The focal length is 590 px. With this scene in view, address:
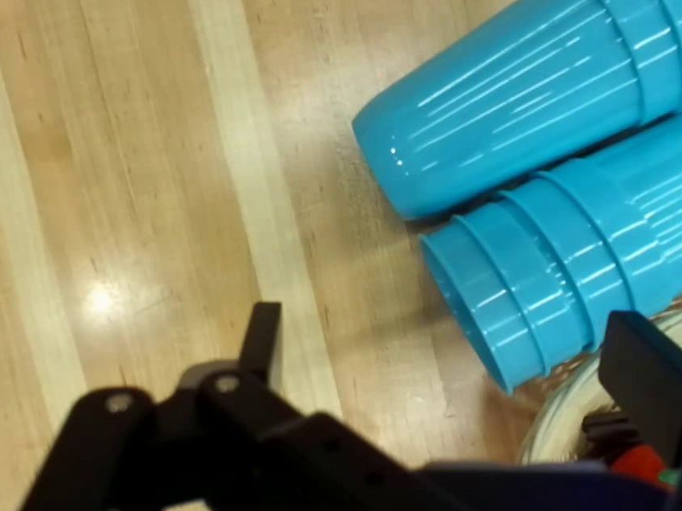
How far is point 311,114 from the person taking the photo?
0.291m

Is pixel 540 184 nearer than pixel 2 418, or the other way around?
pixel 540 184

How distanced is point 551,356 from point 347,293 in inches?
4.31

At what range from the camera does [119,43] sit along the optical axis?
0.298 meters

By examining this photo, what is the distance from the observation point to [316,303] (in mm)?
299

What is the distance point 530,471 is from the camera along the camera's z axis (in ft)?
0.310

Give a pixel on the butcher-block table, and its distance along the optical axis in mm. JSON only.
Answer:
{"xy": [136, 175], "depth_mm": 303}

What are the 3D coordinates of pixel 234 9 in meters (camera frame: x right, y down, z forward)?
(-0.052, -0.121, 0.290)

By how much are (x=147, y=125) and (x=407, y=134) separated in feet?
0.483

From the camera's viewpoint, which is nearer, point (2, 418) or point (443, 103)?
point (443, 103)

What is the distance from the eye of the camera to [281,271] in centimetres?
30.0

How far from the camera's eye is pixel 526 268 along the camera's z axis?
8.39 inches

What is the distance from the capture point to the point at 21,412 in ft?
1.060

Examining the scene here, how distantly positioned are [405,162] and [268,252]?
102 mm

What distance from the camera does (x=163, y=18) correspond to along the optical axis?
29.4cm

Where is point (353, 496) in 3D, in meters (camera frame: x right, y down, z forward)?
(0.002, 0.032, 0.079)

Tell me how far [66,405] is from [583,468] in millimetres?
297

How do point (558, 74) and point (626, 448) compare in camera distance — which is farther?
point (626, 448)
